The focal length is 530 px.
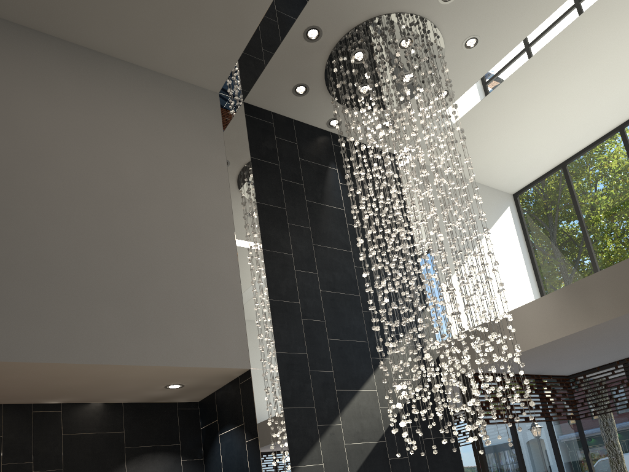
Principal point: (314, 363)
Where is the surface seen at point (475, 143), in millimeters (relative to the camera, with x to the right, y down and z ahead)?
(2206, -3018, 7276)

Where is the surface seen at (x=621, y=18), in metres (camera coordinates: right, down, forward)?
(3.25, -3.64, 5.59)

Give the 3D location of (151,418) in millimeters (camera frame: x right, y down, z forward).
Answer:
(-1728, 588, 5613)

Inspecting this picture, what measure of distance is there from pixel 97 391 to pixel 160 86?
313 cm

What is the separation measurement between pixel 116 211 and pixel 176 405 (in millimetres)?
2144

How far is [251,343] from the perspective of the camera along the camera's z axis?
5047 mm

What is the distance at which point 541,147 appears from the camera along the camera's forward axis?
7.59m

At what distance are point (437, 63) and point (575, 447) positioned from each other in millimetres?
5363

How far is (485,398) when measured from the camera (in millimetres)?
5112

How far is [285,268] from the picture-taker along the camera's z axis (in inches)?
219

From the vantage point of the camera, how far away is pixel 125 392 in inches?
202

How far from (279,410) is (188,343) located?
1.04 metres

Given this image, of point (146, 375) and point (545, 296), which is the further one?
point (545, 296)

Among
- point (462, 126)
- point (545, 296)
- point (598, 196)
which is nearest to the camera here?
point (545, 296)

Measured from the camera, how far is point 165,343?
15.0ft

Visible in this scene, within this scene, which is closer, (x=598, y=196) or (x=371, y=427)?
(x=371, y=427)

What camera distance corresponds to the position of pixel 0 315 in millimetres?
3906

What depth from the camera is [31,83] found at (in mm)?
4593

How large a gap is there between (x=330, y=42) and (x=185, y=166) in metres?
1.94

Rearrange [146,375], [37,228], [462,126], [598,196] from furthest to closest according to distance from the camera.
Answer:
1. [598,196]
2. [462,126]
3. [146,375]
4. [37,228]

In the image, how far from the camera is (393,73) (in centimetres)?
569

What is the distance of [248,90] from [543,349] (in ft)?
14.2

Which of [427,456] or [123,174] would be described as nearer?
[123,174]
